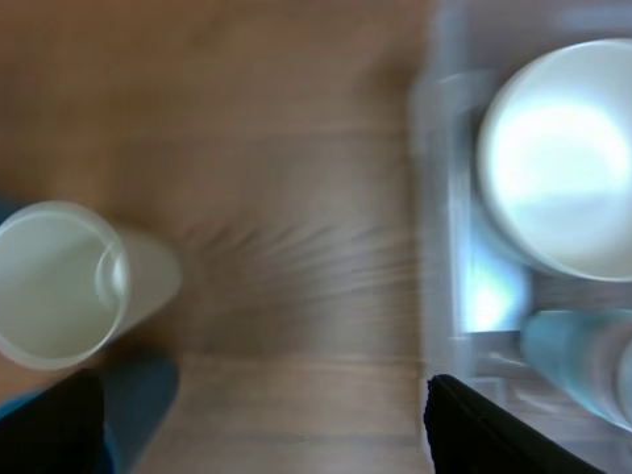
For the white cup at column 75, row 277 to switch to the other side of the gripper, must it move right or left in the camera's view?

Right

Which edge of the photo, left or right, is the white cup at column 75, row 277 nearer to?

Left

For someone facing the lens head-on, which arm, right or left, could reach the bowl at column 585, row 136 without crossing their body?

Left

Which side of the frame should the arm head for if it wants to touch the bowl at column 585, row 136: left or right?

Right

